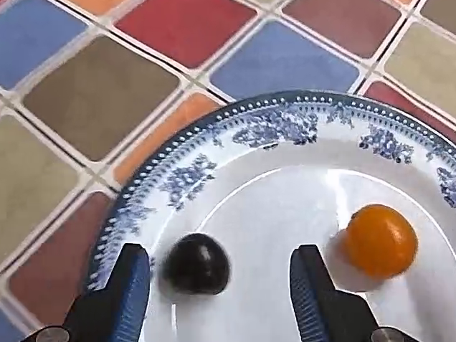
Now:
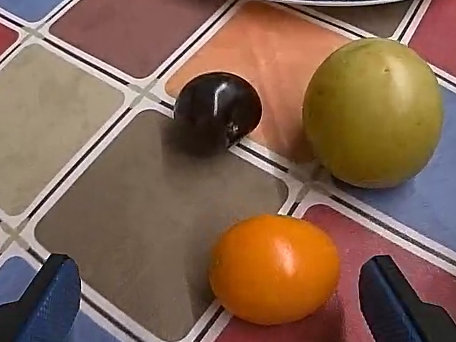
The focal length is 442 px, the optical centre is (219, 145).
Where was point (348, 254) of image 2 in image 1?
out of view
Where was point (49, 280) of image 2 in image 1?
on the gripper
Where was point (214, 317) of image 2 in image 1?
out of view
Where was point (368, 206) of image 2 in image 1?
out of view
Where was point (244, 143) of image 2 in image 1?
out of view
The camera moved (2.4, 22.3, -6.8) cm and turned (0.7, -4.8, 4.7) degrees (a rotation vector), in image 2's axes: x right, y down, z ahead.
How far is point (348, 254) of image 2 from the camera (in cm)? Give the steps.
In image 1: out of view, so can't triangulate
Depth by eye ≈ 14.0 cm
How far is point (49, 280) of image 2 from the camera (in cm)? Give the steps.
In image 1: it moves with the camera, so can't triangulate
Depth by eye ≈ 10.3 cm
